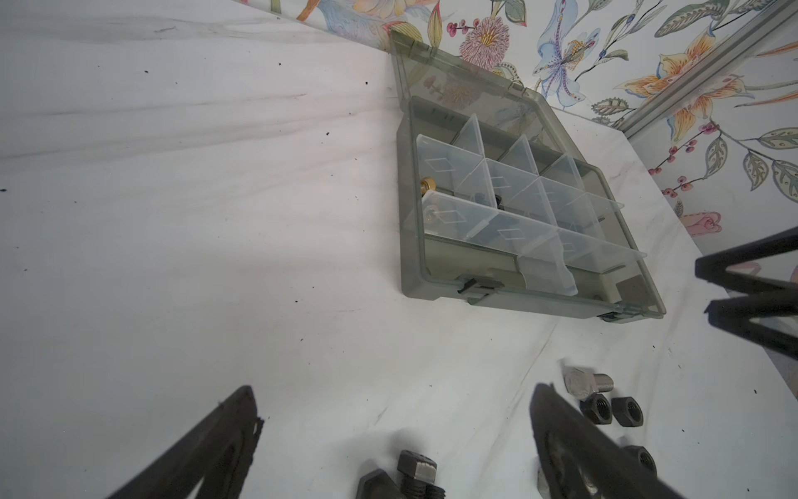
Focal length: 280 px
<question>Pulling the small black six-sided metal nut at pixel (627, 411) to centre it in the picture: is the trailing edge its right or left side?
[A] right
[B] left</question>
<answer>A</answer>
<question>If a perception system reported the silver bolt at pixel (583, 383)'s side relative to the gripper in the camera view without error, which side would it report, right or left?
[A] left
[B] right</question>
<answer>B</answer>
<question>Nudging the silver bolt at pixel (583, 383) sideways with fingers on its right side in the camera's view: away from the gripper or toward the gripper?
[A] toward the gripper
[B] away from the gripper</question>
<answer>A</answer>
